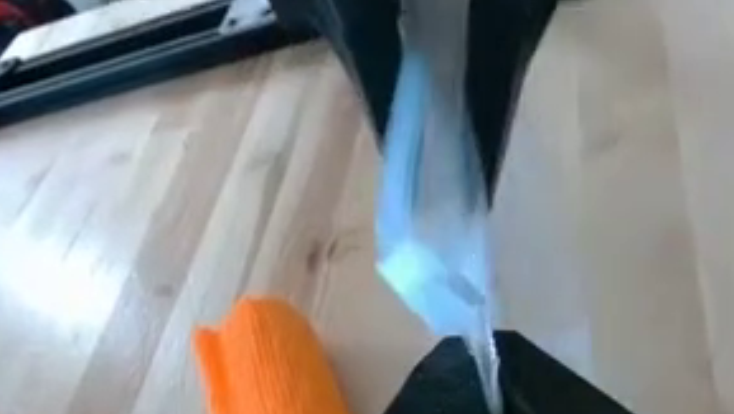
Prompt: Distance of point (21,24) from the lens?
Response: I'd estimate 271cm.

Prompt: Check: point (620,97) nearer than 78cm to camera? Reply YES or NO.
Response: YES

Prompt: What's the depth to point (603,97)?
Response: The depth is 43cm.

